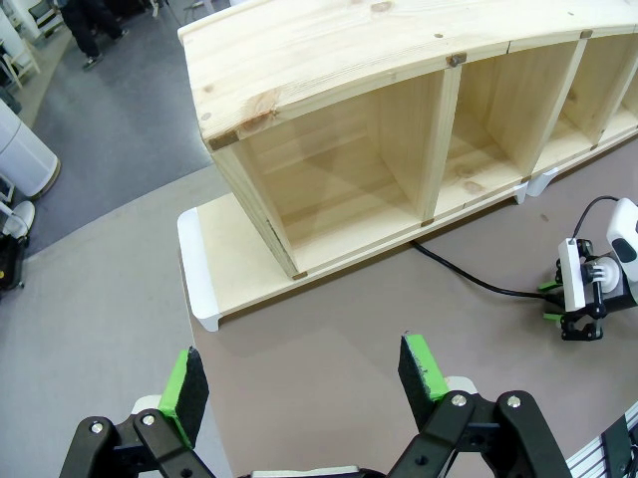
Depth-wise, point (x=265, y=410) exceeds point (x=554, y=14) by 20.6 cm.
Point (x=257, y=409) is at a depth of 47.4 cm.
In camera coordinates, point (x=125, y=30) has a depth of 256.0 cm.
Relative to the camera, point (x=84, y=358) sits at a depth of 124.2 cm.
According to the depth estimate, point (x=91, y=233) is 151.9 cm from the camera.
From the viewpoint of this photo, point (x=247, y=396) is 48.4 cm away.
